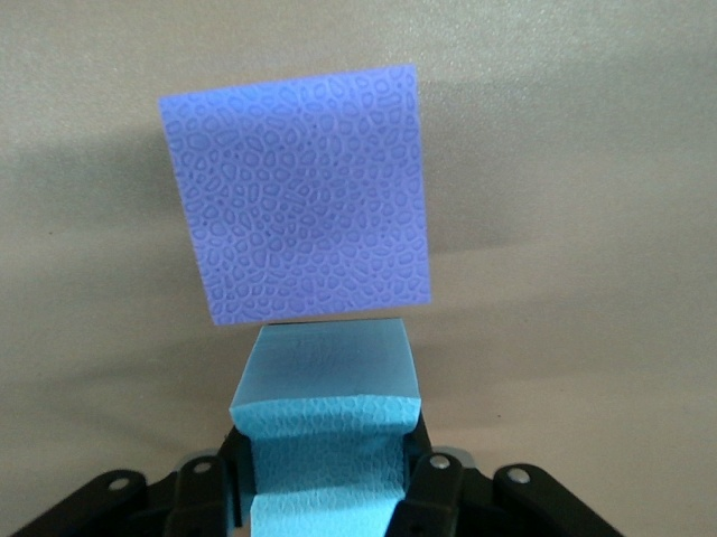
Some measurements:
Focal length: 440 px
Input: How wide must the gripper open to fit around the purple block at 299,173 in centimeters?
Output: 5.9
Input: which is nearer, the blue block at 327,402 or the purple block at 299,173
Output: purple block
Input: Report the point-to-point distance between the purple block at 299,173 and the blue block at 327,402. In centimeters, please.
Output: 7.2
